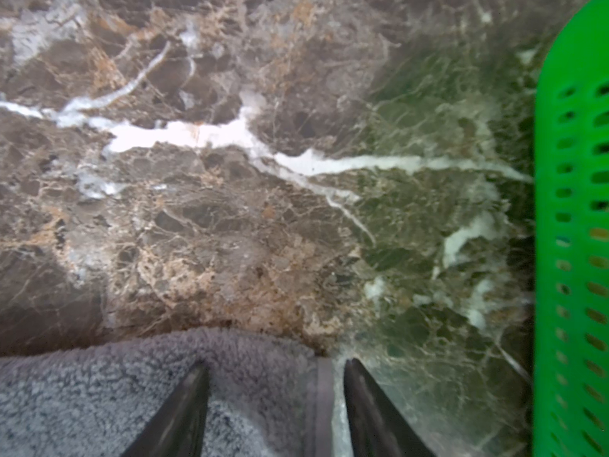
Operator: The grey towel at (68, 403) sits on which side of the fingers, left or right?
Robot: Left
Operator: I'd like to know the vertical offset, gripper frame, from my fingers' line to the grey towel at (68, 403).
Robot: 1.2 cm down
